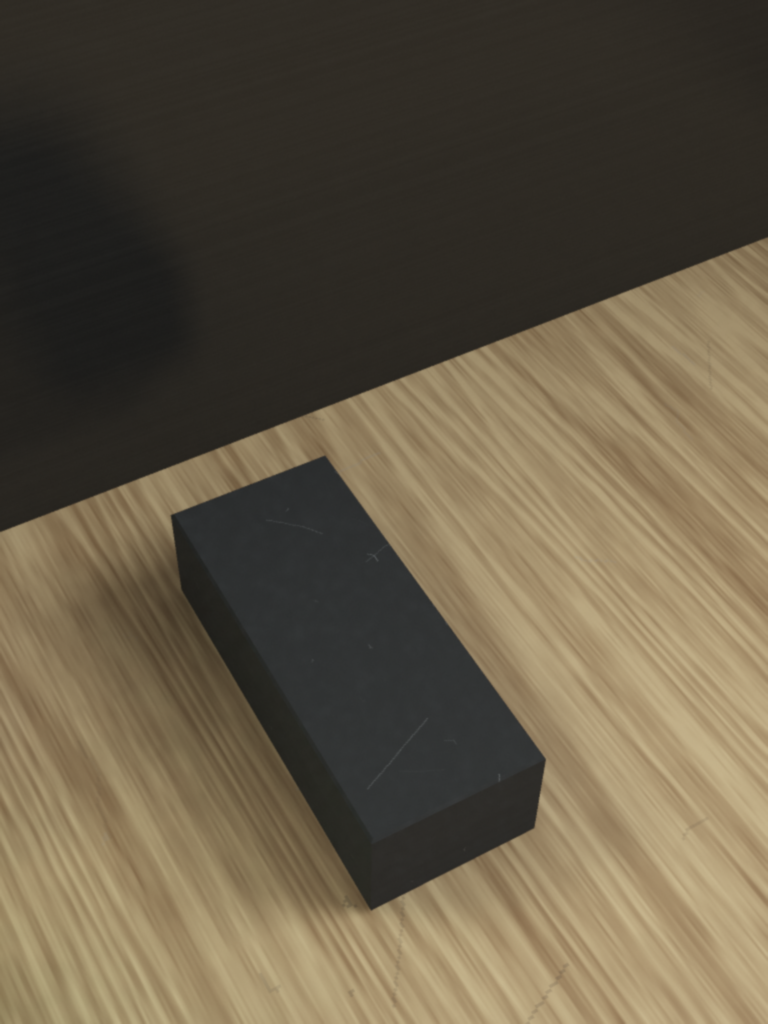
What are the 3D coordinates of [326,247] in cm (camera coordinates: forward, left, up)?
(35.6, 1.4, 6.3)

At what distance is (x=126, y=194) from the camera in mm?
316

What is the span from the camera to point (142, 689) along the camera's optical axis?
1.095ft

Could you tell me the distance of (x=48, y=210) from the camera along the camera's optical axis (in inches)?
12.15

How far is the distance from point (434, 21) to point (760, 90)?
11.4 cm

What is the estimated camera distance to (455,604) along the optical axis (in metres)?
0.351

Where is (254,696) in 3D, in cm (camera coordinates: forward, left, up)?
(32.3, 2.8, -4.0)

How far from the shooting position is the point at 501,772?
28.8 cm

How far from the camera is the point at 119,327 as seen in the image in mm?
340

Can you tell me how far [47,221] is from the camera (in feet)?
1.018

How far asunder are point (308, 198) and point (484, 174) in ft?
0.162

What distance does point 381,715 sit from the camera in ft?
0.973

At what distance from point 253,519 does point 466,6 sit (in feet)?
0.402

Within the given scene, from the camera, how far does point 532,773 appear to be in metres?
0.292

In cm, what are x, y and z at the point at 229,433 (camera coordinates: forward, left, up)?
(38.2, 4.0, 2.0)

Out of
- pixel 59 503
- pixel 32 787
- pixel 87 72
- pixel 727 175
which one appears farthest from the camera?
pixel 727 175

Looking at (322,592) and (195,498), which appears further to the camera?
(195,498)

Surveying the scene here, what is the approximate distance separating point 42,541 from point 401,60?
14.2 cm

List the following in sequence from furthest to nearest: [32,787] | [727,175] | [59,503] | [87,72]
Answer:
1. [727,175]
2. [59,503]
3. [32,787]
4. [87,72]

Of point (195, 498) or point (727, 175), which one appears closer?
point (195, 498)

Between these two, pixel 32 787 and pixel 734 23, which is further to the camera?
pixel 734 23

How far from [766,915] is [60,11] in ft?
0.732

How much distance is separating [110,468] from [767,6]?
0.202 m
